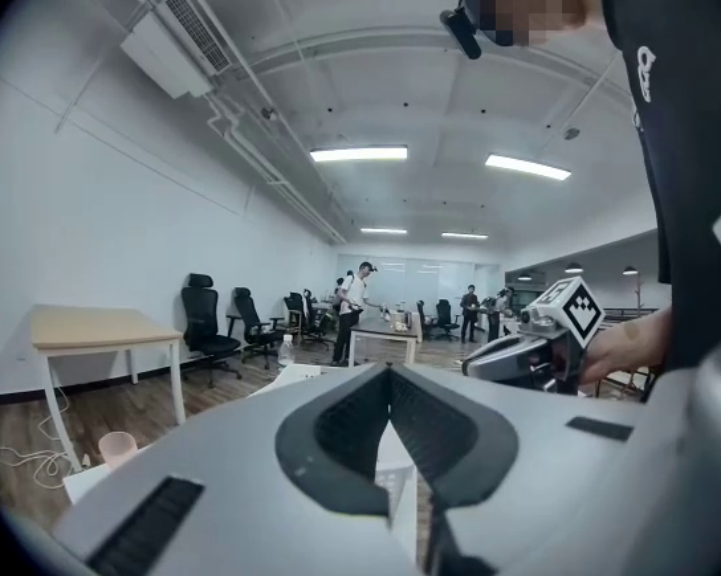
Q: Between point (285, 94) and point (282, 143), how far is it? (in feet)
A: approximately 2.4 feet
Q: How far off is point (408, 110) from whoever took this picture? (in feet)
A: approximately 6.8 feet
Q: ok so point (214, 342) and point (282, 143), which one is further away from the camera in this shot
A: point (282, 143)
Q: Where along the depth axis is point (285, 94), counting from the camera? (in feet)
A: approximately 6.4 feet
